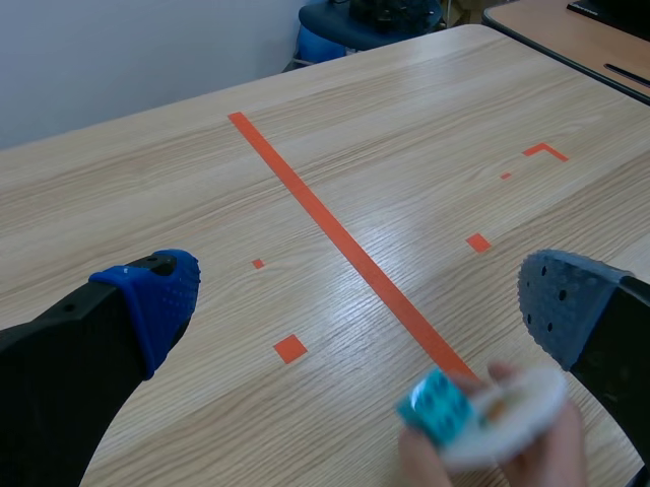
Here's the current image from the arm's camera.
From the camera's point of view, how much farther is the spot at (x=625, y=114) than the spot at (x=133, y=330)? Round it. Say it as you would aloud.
forty-eight centimetres
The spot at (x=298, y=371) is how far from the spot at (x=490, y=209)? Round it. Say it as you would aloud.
twenty-seven centimetres
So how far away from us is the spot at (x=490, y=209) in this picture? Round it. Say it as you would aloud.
forty-three centimetres
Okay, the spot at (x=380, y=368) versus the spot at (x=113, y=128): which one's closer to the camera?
the spot at (x=380, y=368)
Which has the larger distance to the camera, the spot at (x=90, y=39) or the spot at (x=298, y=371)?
the spot at (x=90, y=39)
